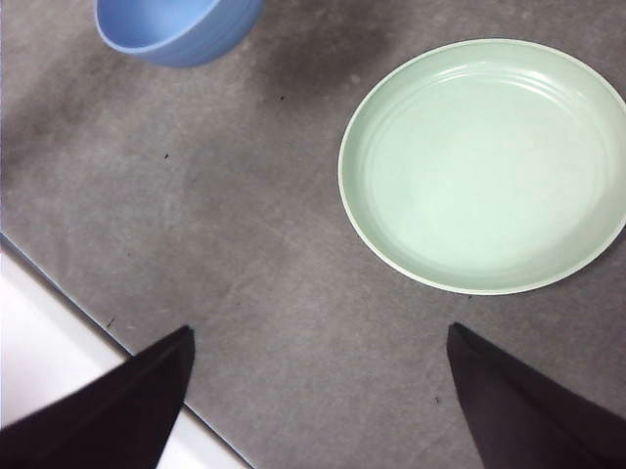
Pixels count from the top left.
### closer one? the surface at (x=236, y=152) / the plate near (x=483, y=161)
The plate near (x=483, y=161) is closer.

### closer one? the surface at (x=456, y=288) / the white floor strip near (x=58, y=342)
The surface at (x=456, y=288) is closer.

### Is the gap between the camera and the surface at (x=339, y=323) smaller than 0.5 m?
yes

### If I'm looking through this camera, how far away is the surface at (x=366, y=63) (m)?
The depth is 0.393 m.

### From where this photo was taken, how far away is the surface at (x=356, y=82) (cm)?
It's 38.9 cm away.

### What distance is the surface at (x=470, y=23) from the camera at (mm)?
The surface at (x=470, y=23) sits about 378 mm away.

